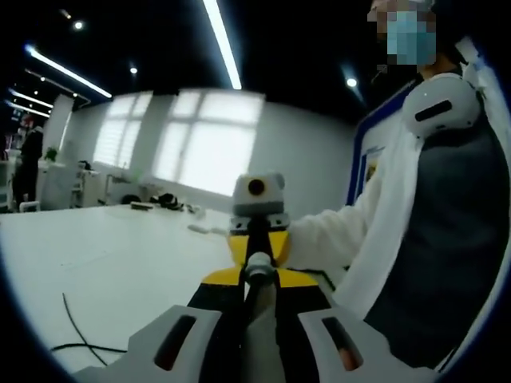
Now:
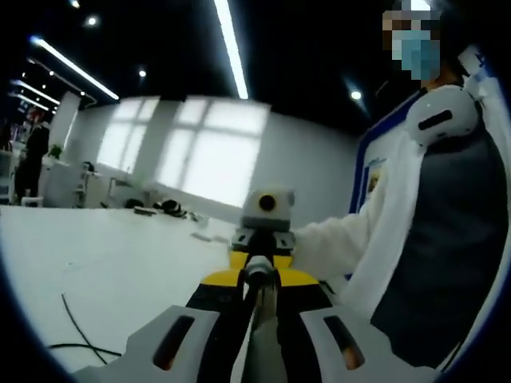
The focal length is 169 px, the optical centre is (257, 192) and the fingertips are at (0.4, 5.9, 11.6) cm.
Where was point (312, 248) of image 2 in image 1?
[309, 240]
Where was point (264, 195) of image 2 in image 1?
[253, 180]
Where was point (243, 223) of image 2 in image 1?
[236, 210]
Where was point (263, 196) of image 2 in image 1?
[252, 181]
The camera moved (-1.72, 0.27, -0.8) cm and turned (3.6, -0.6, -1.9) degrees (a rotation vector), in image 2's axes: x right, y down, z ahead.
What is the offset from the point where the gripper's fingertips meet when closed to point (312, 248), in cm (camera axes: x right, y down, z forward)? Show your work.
Match in image 1: (309, 240)
Lens distortion: small
Without the rotation = (309, 240) rotated by (-3.6, 0.6, 1.9) degrees = (310, 254)
Parallax in y = 254 - 248 = 6 px, too small to triangulate
Depth by eye ≈ 34.7 cm
Right of the camera ≈ 12.2 cm
Down from the camera ≈ 12.5 cm
Offset = (right, down, depth) - fingertips = (12.2, 12.5, 34.7) - (0.4, 5.9, 11.6) = (11.8, 6.6, 23.1) cm
Would the fingertips close on that exact spot? no
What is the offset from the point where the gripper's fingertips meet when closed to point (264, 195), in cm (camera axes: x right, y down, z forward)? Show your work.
Match in image 1: (253, 180)
Lens distortion: small
Without the rotation = (253, 180) rotated by (-3.6, 0.6, 1.9) degrees = (255, 191)
Parallax in x = 255 - 264 = -9 px, too small to triangulate
Depth by eye ≈ 24.8 cm
Right of the camera = (x - centre x) · depth / focal length = (264 - 257) · 24.8 / 169 = 1.0 cm
Down from the camera = (y - centre y) · depth / focal length = (195 - 192) · 24.8 / 169 = 0.4 cm
Offset = (right, down, depth) - fingertips = (1.0, 0.4, 24.8) - (0.4, 5.9, 11.6) = (0.6, -5.5, 13.2) cm
Would the fingertips close on that exact spot? no
